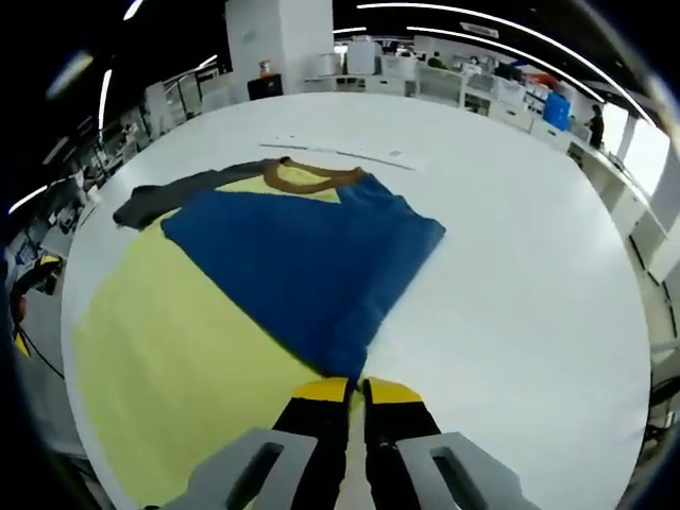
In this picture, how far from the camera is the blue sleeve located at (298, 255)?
168 millimetres
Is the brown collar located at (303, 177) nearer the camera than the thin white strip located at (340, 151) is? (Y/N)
Y
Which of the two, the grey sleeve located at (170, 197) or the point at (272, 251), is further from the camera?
the grey sleeve located at (170, 197)
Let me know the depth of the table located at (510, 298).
146 millimetres
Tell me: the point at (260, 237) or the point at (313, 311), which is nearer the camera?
the point at (313, 311)
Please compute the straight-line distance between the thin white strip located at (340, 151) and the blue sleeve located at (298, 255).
208 millimetres
